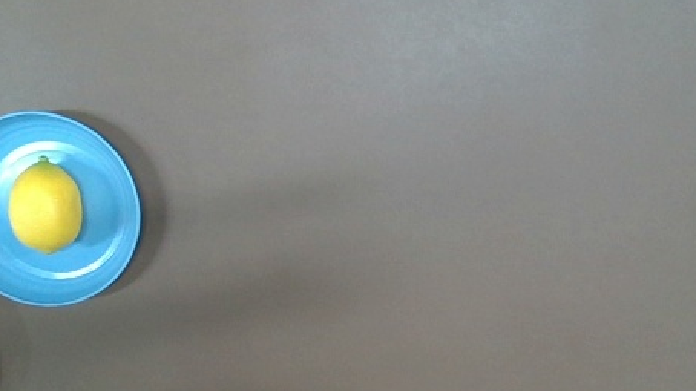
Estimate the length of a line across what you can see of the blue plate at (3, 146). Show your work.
Physical span ≈ 19.6 cm
Opposite edges: (40, 112), (40, 304)
Span in pixels = 304 - 112 = 192 px
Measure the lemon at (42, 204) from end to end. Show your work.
Physical span ≈ 7.7 cm
Opposite edges: (20, 175), (70, 242)
Span in pixels = √((70 - 20)² + (242 - 175)²) = 84 px
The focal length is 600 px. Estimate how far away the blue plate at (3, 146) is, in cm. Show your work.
Distance = focal length × physical span / span in pixels = 600 × 19.6 / 192 = 61.2 cm
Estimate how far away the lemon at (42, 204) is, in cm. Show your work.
Distance = focal length × physical span / span in pixels = 600 × 7.7 / 84 = 55.0 cm
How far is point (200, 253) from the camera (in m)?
0.619
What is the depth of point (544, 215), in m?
0.614
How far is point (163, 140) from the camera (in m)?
0.598
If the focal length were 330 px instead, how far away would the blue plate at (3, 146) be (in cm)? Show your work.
Distance = focal length × physical span / span in pixels = 330 × 19.6 / 192 = 33.7 cm
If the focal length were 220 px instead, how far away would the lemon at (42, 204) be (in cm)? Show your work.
Distance = focal length × physical span / span in pixels = 220 × 7.7 / 84 = 20.2 cm
